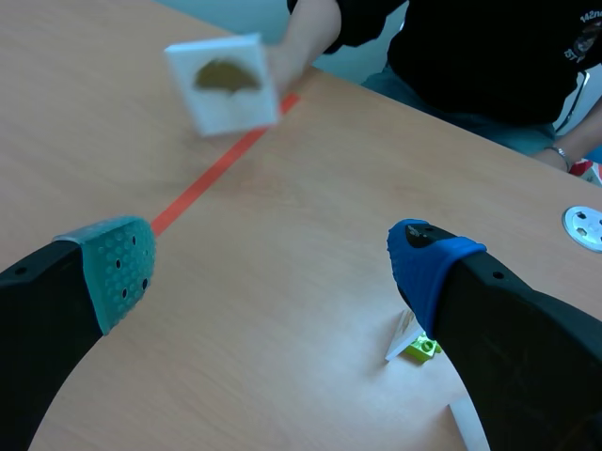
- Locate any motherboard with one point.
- I can't tell, because I don't see any motherboard.
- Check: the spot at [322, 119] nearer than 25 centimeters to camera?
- no
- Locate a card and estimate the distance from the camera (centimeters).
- [224, 84], 38.7 centimeters
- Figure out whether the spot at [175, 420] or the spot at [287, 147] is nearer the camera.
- The spot at [175, 420], by the look of it.
